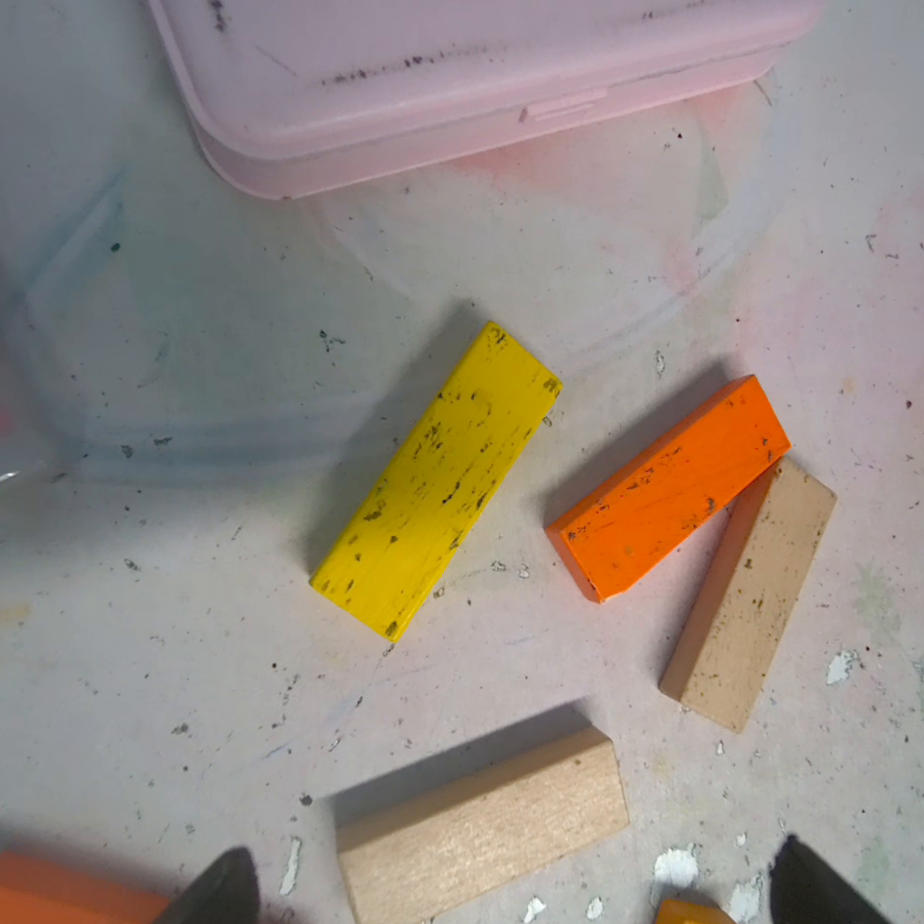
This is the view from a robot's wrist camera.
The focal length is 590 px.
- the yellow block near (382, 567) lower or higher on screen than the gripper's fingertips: higher
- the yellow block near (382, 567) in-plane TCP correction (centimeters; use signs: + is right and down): [-3.7, 0.0]
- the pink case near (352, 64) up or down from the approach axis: up
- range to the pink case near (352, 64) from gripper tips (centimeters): 16.9
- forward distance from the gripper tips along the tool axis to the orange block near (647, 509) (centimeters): 11.1
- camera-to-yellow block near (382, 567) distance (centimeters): 16.8
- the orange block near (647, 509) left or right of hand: right
